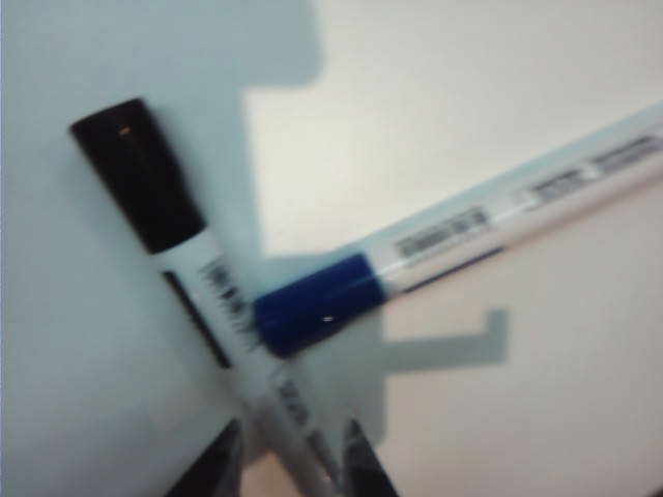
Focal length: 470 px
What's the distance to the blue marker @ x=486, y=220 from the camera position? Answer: 11.7 centimeters.
